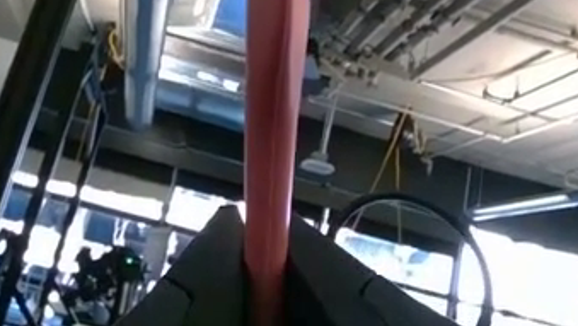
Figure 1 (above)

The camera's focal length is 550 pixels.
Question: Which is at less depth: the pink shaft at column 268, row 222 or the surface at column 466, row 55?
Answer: pink shaft at column 268, row 222

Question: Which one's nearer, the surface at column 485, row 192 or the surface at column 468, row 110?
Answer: surface at column 468, row 110

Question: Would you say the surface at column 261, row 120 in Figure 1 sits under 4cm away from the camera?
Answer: Nope.

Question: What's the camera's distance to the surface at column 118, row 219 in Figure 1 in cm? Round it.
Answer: 456

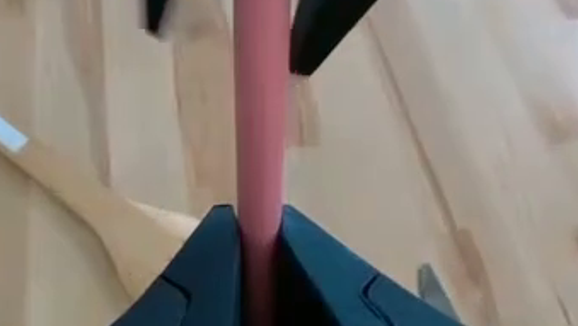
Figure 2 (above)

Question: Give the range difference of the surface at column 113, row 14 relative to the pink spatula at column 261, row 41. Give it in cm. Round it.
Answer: 28

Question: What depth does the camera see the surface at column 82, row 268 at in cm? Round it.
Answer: 28

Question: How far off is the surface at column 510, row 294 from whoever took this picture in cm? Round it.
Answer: 31

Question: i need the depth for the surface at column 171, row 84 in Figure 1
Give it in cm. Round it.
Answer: 451

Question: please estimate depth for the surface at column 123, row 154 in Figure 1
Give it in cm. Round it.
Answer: 472

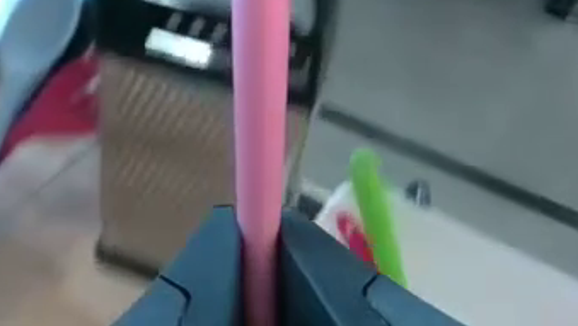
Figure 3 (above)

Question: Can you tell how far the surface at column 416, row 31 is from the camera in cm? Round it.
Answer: 229

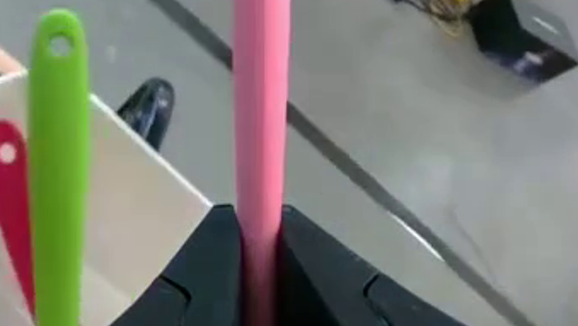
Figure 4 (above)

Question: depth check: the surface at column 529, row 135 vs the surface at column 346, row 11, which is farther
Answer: surface at column 529, row 135

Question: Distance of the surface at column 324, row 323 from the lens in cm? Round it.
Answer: 7

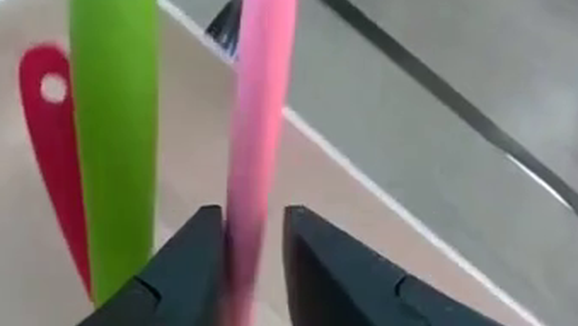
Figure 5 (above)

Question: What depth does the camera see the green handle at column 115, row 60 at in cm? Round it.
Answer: 10

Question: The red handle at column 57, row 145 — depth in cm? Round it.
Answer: 12

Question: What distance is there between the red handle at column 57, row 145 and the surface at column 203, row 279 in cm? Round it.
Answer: 6

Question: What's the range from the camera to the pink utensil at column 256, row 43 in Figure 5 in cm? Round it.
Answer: 9

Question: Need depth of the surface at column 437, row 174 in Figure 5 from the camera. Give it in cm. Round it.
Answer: 153

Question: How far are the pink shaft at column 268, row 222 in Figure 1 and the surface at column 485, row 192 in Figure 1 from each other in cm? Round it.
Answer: 525

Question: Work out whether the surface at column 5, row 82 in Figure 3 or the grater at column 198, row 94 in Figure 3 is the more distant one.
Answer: surface at column 5, row 82 in Figure 3

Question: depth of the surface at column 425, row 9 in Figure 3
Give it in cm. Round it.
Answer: 242

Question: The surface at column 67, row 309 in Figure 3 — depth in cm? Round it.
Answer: 34

